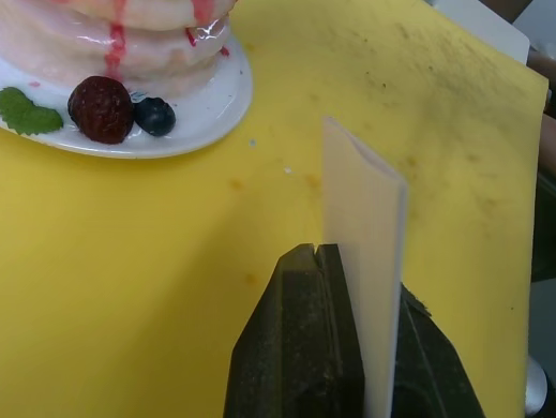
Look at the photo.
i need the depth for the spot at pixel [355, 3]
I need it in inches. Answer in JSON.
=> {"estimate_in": 12.7}
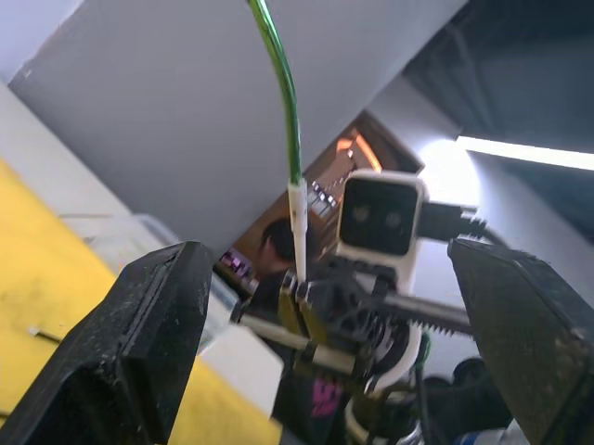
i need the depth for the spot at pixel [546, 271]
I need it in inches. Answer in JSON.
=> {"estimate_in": 2.9}
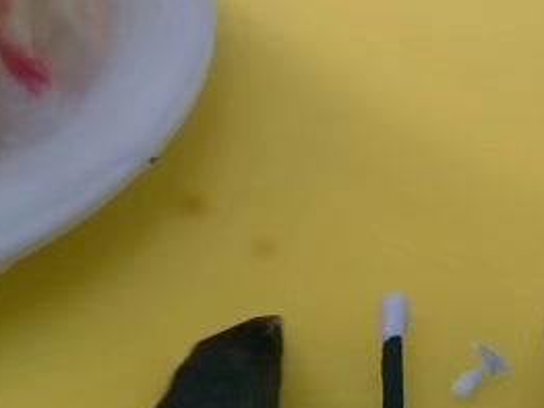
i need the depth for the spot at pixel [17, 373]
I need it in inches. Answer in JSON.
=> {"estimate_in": 4.3}
